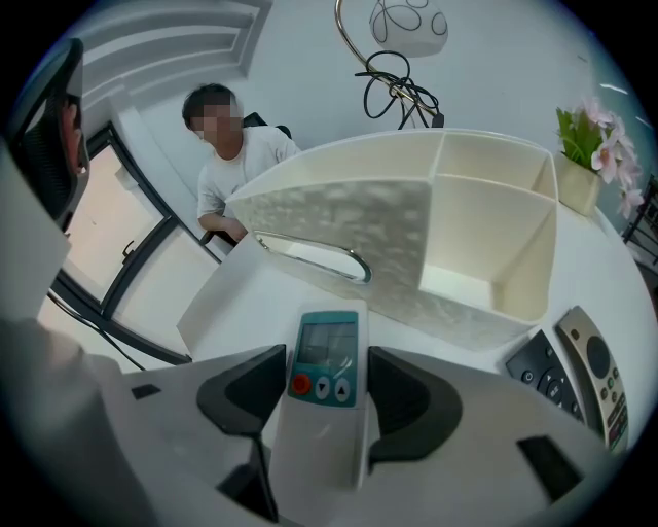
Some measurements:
Determine the distance from point column 368, row 367 to point column 320, row 346. [mm] Number only.

32

Of the two, point column 391, row 370 and point column 287, row 386, which is closest to the camera?

point column 391, row 370

Compute the depth difference, point column 296, row 136 minus point column 320, row 346. [mm] Number only.

933

What's the camera depth reading for point column 209, row 164? [mm] Number only.

511

